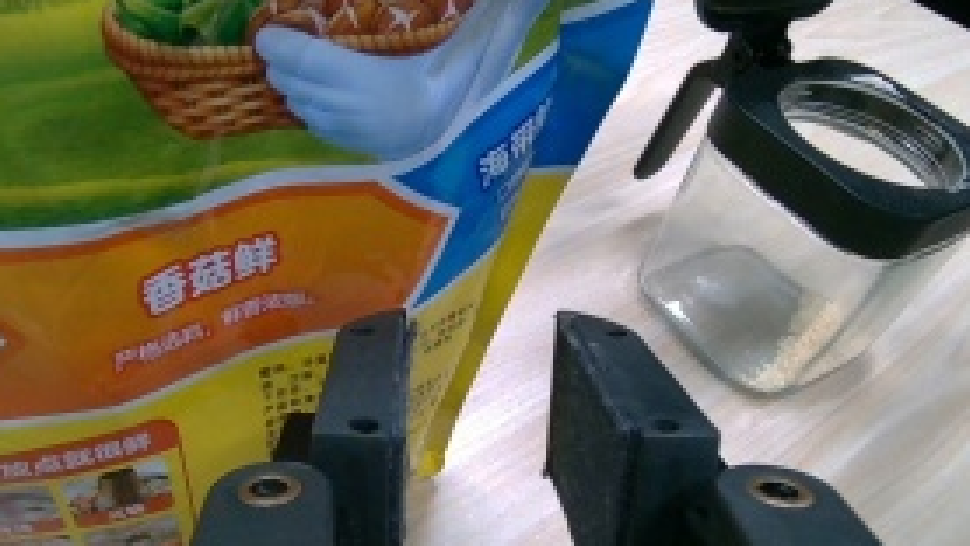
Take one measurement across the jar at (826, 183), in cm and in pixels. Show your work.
Physical size ≈ 10.6 cm
Edge pixels: (683, 342), (911, 91)
Size in pixels = √((911 − 683)² + (342 − 91)²) = 339 px
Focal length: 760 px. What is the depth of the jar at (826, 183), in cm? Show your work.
Distance from the camera = focal length × physical size ÷ size in pixels = 760 × 10.6 ÷ 339 = 23.8 cm
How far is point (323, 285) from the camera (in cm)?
12.0
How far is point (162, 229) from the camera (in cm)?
10.1
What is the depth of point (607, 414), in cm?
8.5
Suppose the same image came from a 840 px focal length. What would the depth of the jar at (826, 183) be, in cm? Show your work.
Distance from the camera = focal length × physical size ÷ size in pixels = 840 × 10.6 ÷ 339 = 26.3 cm
